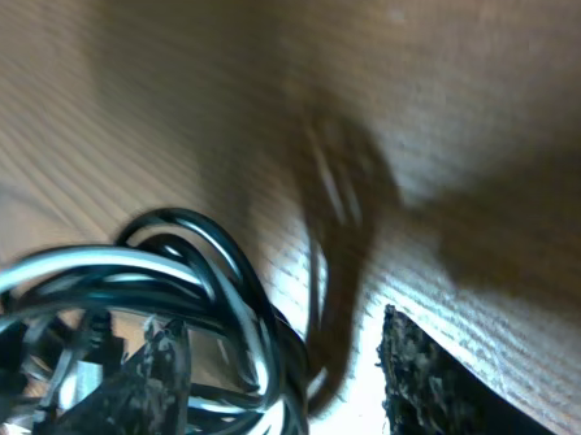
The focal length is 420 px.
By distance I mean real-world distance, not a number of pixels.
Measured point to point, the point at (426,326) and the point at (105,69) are 15.9cm apart.
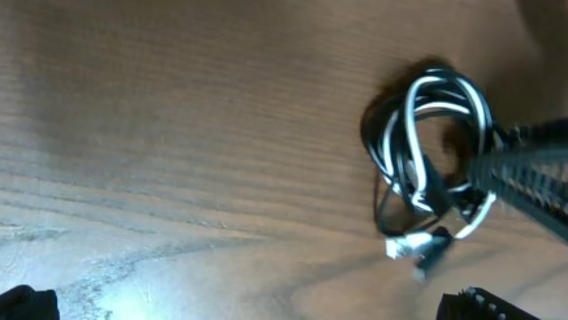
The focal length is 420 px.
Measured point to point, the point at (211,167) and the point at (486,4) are 21.8cm apart.
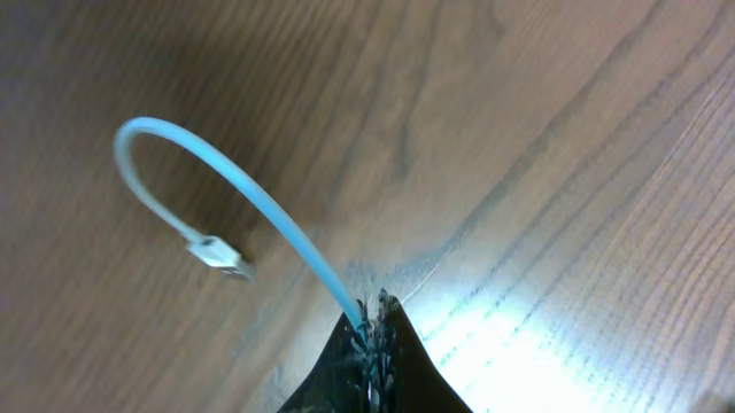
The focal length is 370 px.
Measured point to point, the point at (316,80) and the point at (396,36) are 4.0cm apart.
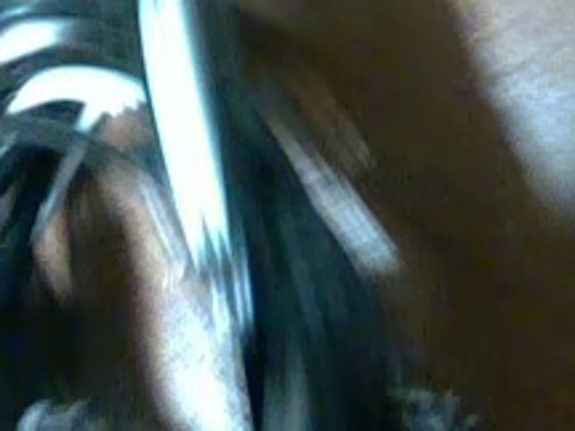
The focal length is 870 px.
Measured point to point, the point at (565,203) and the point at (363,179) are 2.2cm apart.
